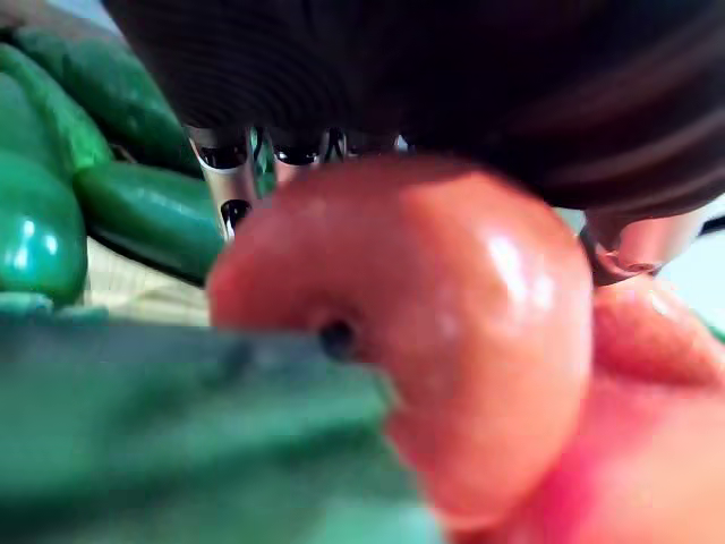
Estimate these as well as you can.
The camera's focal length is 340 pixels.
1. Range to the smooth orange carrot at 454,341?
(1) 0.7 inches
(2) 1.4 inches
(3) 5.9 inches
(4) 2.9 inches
(4) 2.9 inches
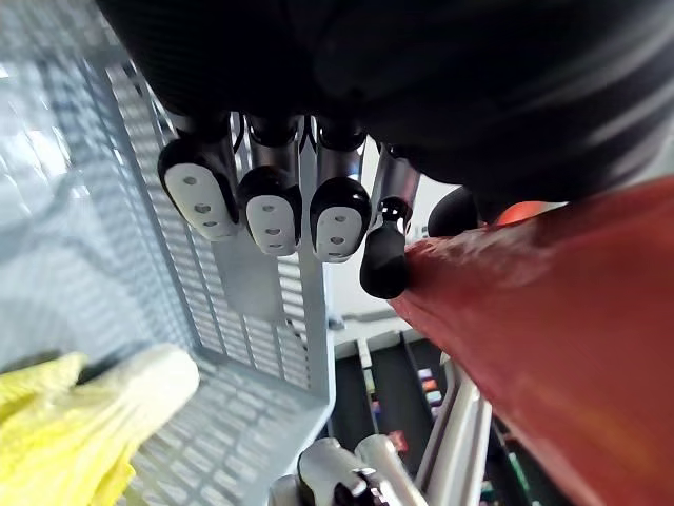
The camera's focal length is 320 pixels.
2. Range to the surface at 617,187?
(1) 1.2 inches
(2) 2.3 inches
(2) 2.3 inches
